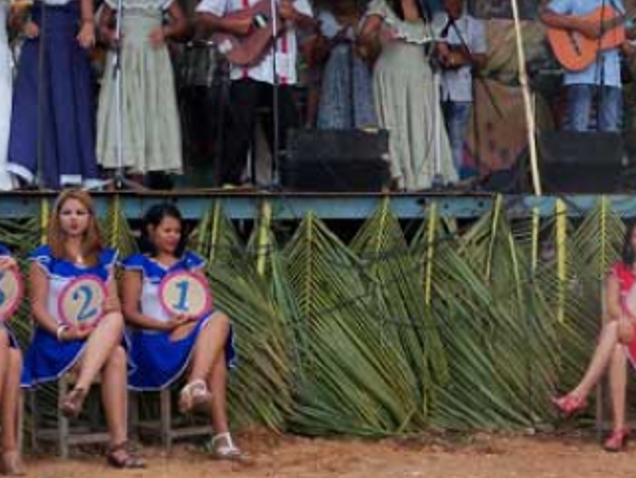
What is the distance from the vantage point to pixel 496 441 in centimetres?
808

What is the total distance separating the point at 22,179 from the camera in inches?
360

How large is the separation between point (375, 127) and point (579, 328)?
79.6 inches

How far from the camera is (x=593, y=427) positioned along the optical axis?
8.42 metres

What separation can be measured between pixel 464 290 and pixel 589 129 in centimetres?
167

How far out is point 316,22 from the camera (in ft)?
32.9

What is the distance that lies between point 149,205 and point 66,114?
0.95m

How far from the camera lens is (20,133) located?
911 centimetres

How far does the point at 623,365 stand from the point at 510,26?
3.23 meters

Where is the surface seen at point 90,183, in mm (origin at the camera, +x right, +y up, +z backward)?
(-1143, 280, -9195)

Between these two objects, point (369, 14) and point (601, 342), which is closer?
point (601, 342)

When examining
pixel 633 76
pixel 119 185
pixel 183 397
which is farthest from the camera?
pixel 633 76

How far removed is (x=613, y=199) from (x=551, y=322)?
0.75 meters

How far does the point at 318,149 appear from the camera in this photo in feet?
28.6

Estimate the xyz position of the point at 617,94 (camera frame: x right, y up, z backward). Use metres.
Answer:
(1.64, 0.80, -9.85)

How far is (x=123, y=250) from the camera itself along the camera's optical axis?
831 cm

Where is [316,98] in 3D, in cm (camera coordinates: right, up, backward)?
(-1, 81, -1045)

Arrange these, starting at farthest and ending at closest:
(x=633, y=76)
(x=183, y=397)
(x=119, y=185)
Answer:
(x=633, y=76), (x=119, y=185), (x=183, y=397)

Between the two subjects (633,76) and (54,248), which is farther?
(633,76)

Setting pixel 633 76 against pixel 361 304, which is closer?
pixel 361 304

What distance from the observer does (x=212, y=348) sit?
301 inches

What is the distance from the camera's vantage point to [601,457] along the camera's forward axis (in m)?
7.67

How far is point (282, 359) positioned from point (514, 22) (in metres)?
3.02
